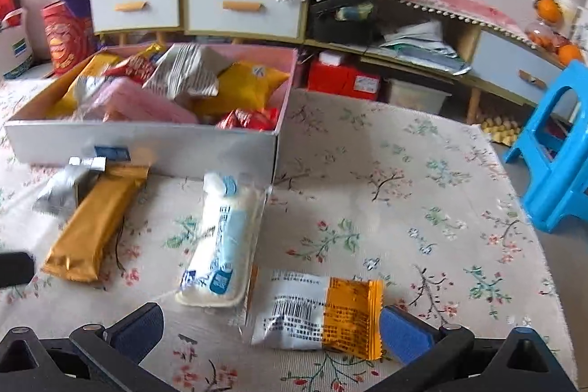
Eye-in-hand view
The white packet at pixel [217, 275] doesn't move. Which way, right or left, does the yellow packet at pixel [75, 255] need to travel in the image to reach it?
right
With the yellow packet at pixel [75, 255] as the goal, is the required motion of the white cardboard snack box at pixel [174, 150] to the left or to the right in the image?
left
Which side of the image should the floral cloth at pixel [406, 199] move toward to become horizontally centred?
left
relative to the camera, is the floral cloth at pixel [406, 199] farther or closer than the white packet at pixel [217, 275]?
farther
